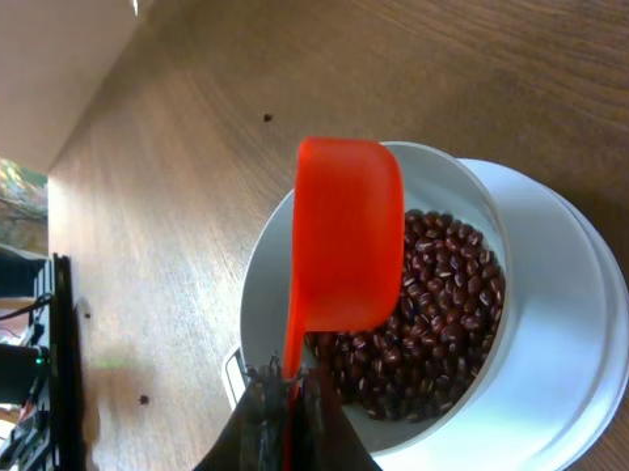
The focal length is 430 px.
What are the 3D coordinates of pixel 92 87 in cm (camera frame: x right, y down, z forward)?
(-44.0, -29.5, 81.9)

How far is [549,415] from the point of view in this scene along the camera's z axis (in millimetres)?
150

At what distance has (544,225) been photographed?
0.17 m

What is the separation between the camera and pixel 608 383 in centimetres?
15.1

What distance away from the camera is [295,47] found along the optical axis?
40.6cm

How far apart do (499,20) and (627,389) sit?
217mm

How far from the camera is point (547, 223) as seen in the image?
16.8 centimetres

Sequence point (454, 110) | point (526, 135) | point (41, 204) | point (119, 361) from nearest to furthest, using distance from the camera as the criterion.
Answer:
point (526, 135) < point (454, 110) < point (119, 361) < point (41, 204)

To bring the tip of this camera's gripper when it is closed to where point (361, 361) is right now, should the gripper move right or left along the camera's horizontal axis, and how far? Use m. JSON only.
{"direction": "right", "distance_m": 0.024}

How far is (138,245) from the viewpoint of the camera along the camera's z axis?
1.572 ft

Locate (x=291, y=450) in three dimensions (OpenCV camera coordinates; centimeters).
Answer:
(-0.4, 3.8, 7.6)

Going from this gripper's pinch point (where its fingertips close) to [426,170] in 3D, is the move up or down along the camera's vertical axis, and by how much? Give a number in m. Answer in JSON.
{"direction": "up", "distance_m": 0.060}

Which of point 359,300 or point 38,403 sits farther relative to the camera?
point 38,403

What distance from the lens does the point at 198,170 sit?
17.59 inches

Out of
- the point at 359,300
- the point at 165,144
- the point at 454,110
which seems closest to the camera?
the point at 359,300

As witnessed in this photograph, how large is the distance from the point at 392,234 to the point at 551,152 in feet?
0.53

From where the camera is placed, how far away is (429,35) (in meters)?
0.30

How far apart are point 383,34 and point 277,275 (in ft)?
0.74

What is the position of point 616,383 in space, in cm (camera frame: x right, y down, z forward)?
(10.6, 5.2, 15.3)

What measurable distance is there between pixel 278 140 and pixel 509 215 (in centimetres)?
23.6

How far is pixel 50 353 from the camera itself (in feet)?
1.55

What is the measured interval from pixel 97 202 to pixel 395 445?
0.60 metres

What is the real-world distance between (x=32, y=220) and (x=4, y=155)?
1.70 meters

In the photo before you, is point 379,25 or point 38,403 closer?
point 379,25

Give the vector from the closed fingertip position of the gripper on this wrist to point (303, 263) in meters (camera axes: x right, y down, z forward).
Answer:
(0.002, -0.028, 0.005)

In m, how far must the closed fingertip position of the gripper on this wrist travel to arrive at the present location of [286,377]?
0.008

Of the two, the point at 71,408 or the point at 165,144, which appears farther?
the point at 165,144
